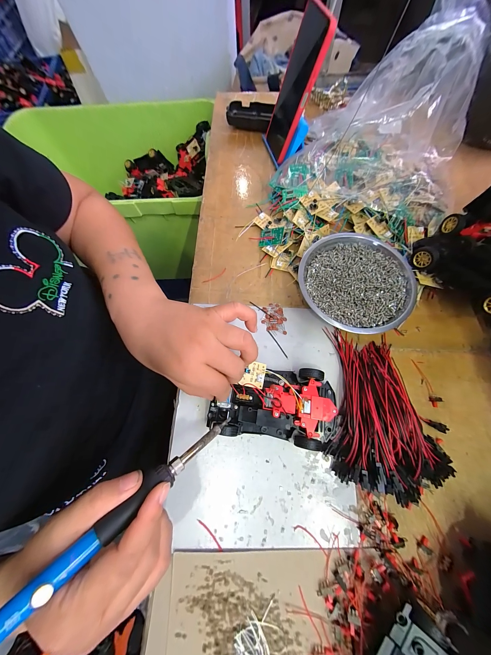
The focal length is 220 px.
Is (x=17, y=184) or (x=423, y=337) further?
(x=423, y=337)

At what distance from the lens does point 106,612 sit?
0.131m

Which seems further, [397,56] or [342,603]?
[397,56]

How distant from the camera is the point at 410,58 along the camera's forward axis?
0.299 metres

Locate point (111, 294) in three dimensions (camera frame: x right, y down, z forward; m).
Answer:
(-0.127, -0.032, 0.206)

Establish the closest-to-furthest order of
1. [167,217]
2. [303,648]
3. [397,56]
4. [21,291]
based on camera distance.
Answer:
[21,291]
[303,648]
[397,56]
[167,217]

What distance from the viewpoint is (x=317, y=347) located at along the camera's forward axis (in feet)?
0.963

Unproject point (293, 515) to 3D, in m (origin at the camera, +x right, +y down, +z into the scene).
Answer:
(0.052, 0.201, 0.232)

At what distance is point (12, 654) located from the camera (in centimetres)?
64.5

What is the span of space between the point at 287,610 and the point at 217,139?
702 millimetres

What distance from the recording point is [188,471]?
9.70 inches

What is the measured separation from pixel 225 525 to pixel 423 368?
0.301 meters

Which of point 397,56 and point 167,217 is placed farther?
point 167,217

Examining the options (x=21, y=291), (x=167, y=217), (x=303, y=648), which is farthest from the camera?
(x=167, y=217)

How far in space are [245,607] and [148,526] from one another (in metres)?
0.161

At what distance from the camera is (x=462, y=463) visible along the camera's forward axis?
0.809 ft

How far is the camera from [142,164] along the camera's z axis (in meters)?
0.718

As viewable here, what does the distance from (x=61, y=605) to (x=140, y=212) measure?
0.585 meters

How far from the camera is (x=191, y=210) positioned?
0.494m

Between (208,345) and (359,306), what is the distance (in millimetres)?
210

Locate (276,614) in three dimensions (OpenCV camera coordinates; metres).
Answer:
(0.029, 0.272, 0.206)

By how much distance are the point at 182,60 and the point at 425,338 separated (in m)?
1.159

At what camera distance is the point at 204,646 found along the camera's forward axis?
198mm
